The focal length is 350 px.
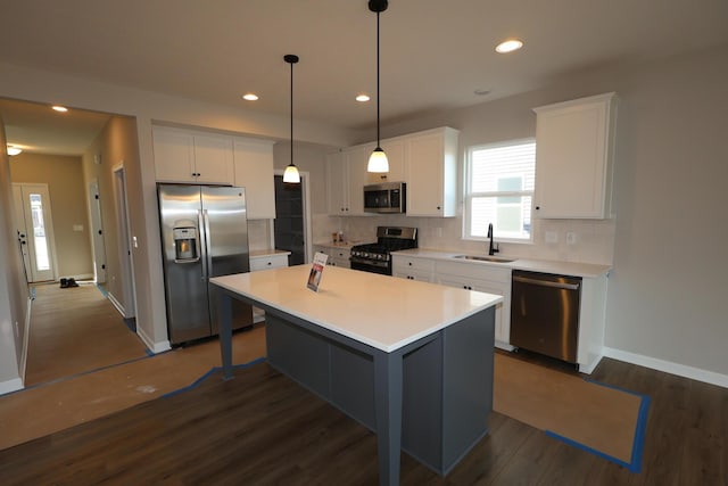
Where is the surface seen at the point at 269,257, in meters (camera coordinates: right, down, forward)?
(-1.22, 0.19, 4.47)

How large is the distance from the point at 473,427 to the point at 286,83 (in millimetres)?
3147

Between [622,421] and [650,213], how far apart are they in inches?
68.9

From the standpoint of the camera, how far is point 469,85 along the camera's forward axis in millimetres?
3391

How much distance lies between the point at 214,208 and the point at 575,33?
140 inches

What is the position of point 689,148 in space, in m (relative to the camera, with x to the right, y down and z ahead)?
(2.62, -0.76, 2.81)

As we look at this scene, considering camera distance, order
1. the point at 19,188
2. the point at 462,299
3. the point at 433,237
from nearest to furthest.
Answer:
the point at 462,299 → the point at 433,237 → the point at 19,188

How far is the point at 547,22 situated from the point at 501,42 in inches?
13.1

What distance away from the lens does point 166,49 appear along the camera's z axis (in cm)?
252

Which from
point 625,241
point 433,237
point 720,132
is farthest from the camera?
point 433,237

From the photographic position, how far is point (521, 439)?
2.21 metres

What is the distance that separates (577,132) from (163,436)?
13.1 ft

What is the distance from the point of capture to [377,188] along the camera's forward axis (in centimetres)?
473

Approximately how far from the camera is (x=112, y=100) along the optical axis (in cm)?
319

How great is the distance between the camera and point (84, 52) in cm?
255

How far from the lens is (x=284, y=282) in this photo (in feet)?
8.85

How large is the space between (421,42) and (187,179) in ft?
9.27

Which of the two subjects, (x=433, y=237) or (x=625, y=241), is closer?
(x=625, y=241)

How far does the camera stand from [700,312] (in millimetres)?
2846

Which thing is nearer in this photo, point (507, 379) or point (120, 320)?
point (507, 379)

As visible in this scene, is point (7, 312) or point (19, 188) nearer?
point (7, 312)

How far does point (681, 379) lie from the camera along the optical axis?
289cm

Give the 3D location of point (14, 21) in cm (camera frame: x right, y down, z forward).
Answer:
(-211, -134, 211)
